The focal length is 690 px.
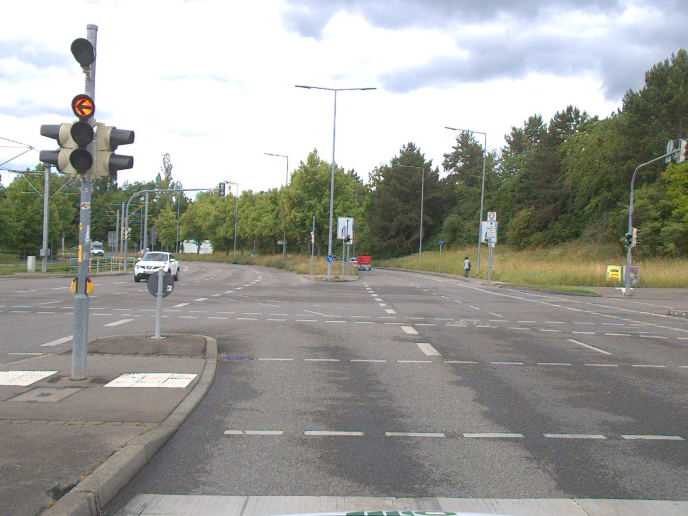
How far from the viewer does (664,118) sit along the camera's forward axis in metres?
52.0

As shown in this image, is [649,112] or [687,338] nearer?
[687,338]

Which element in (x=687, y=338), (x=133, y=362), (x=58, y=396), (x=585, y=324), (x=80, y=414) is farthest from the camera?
(x=585, y=324)

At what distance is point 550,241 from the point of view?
226 feet

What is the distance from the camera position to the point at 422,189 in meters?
79.5

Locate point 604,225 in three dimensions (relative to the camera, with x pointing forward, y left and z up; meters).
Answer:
(63.11, -23.94, 2.89)

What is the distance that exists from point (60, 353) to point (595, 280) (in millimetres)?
33577

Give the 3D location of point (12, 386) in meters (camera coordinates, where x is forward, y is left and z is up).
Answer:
(7.72, 3.62, -1.34)

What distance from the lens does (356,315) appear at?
59.2 ft

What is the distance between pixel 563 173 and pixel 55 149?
7123cm

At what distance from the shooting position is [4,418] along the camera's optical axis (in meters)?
6.25

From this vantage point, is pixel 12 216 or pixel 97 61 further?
pixel 12 216

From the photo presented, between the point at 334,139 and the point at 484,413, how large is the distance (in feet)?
121

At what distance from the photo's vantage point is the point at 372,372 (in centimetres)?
912

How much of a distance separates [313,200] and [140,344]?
5161cm

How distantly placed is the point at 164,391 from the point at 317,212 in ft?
176

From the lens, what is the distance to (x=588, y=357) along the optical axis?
1070 centimetres

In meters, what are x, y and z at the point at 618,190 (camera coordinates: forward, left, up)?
(56.86, -22.77, 5.32)

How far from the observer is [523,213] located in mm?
70823

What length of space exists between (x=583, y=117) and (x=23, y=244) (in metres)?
63.2

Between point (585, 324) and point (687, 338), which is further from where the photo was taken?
point (585, 324)

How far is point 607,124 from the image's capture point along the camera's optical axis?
64929mm

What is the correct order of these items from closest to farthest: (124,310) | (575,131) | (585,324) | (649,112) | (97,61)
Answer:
(97,61) → (585,324) → (124,310) → (649,112) → (575,131)
